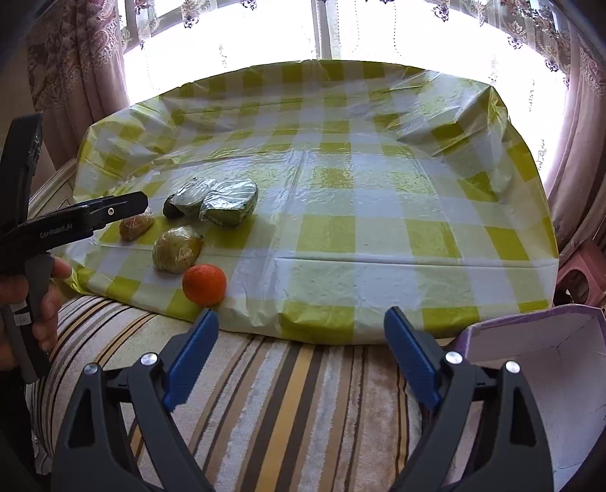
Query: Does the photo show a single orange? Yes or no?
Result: yes
